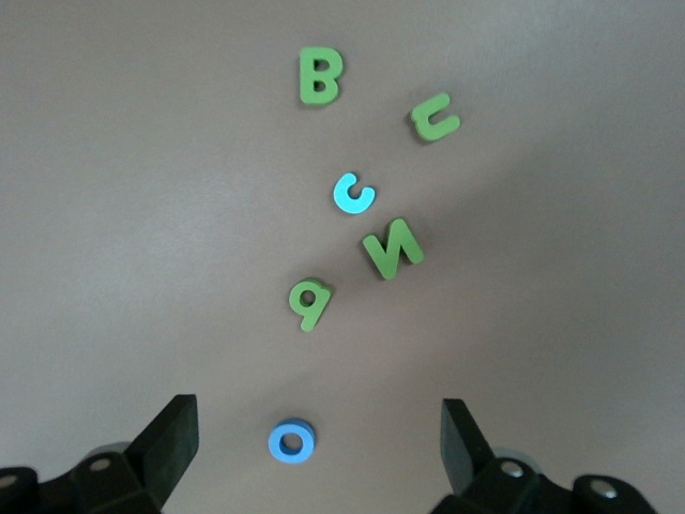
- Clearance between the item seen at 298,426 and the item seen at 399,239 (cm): 12 cm
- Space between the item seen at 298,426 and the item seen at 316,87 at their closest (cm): 21 cm
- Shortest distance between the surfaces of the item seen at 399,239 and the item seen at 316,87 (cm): 8 cm
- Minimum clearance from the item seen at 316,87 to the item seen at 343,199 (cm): 4 cm
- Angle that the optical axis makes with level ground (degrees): 79°
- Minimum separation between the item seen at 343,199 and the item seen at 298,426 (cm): 15 cm
